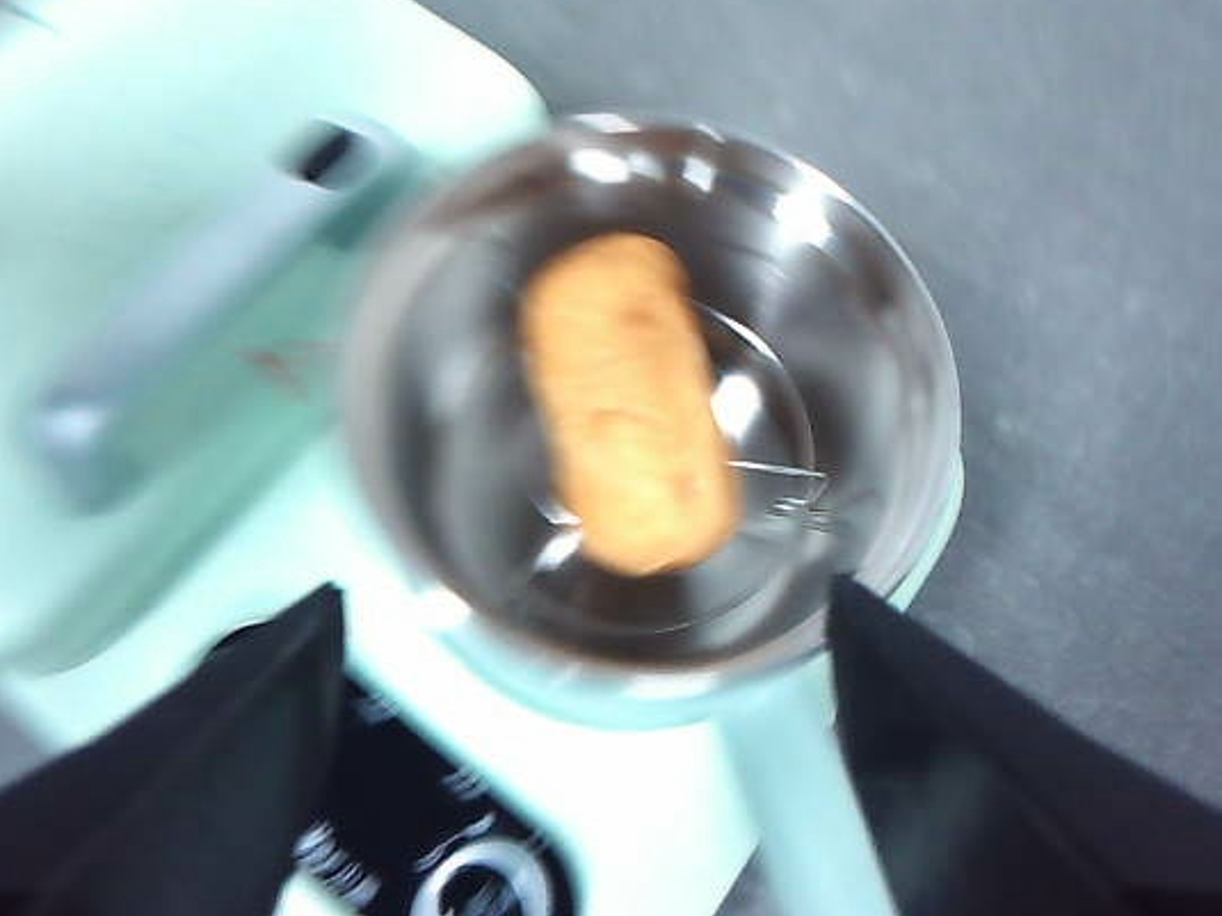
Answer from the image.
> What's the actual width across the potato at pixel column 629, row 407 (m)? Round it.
0.05 m, roughly.
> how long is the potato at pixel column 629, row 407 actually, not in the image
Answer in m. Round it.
It comes to about 0.09 m.
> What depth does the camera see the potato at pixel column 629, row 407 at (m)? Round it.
I'd estimate 0.25 m.
